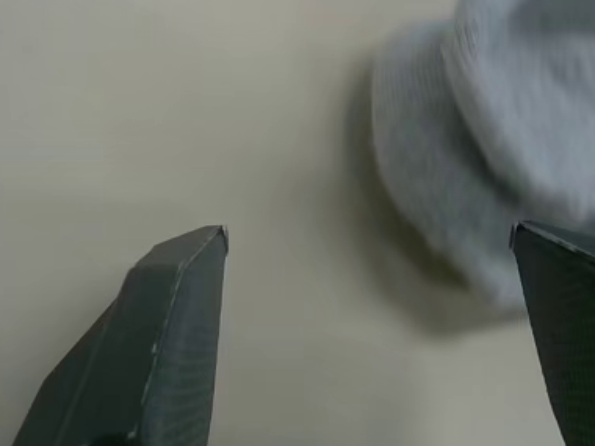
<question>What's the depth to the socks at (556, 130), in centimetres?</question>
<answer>It's roughly 11.6 cm from the lens.</answer>
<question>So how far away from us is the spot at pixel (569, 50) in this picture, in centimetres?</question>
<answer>The spot at pixel (569, 50) sits about 12.8 cm away.</answer>
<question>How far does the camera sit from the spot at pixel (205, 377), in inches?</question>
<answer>The depth is 3.2 in.</answer>
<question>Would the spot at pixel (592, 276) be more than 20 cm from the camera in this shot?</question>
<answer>no</answer>
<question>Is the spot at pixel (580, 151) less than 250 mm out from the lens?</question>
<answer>yes</answer>
